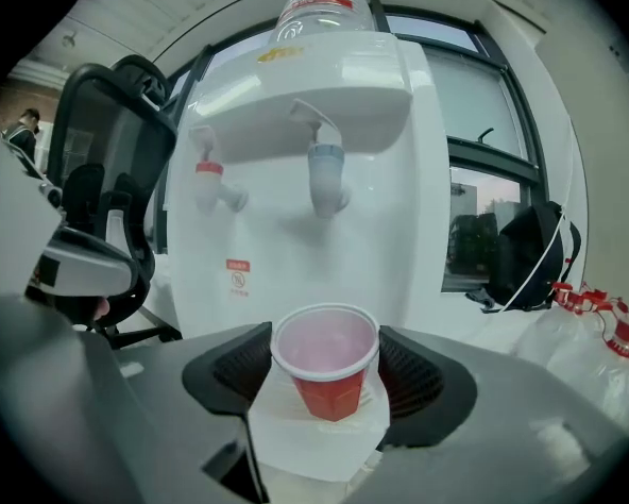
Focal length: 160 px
Operator: I'd like the distance from the camera to point (341, 314). Use cm. No need to be exact. Leave out the unit.
Robot: 11
Operator: What depth does the camera see point (388, 368) at? Use cm. No need to be exact. Leave out the unit.
Robot: 7
Operator: Need depth of point (465, 189) from the camera. Use cm. No need to be exact. Leave out the unit.
Robot: 61
Operator: What's the depth to point (397, 337)? Use cm. No need to be exact. Leave out the unit.
Robot: 7
